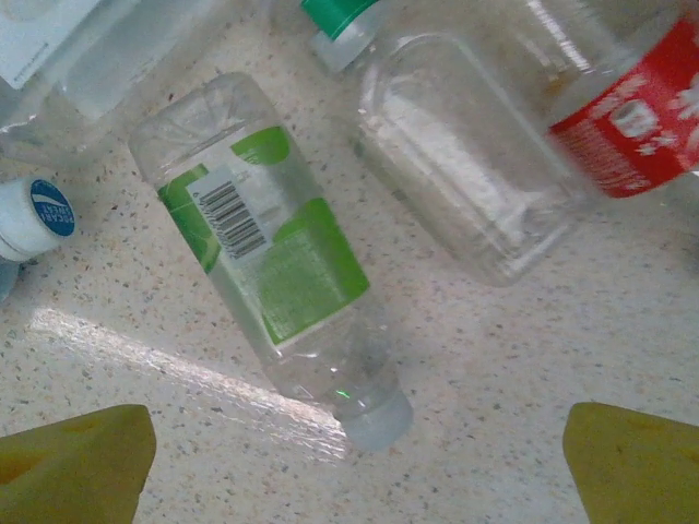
If the photo is revealed on screen with a downward wipe, which of the red-label bottle seen at (634,109) or the green-label bottle seen at (279,251) shows up first?
the red-label bottle
If the green-label bottle seen at (279,251) is tapped gently on its left side as the camera sees it, so it shifts a bit, are the red-label bottle seen at (634,109) and the green-label bottle seen at (279,251) further apart or closer together afterwards?
closer together
If a scanner read the photo column by column starting from the right, which would it reach first: the red-label bottle seen at (634,109) or the green-label bottle seen at (279,251)?
the red-label bottle
